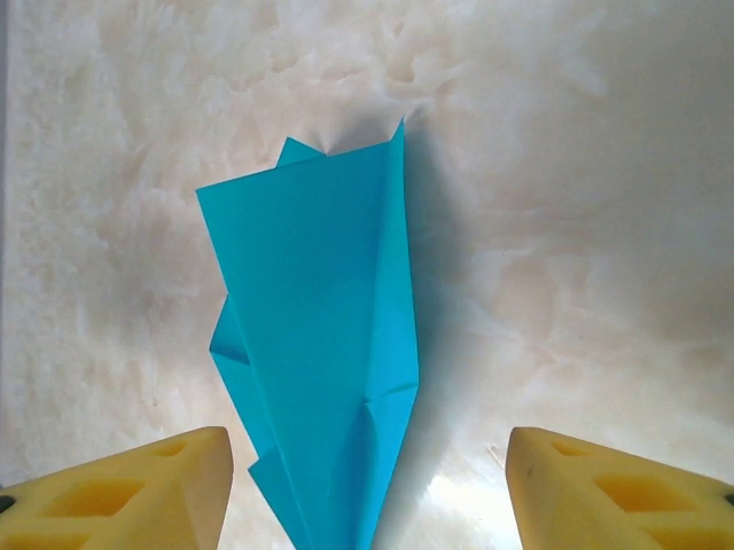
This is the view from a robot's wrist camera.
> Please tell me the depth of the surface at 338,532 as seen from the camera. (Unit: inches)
7.0
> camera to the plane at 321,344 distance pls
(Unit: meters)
0.165
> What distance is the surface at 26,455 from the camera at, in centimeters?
47.1
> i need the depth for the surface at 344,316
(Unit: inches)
6.6
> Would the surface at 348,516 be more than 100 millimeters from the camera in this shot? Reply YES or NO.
YES.
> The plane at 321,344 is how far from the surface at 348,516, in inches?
2.8
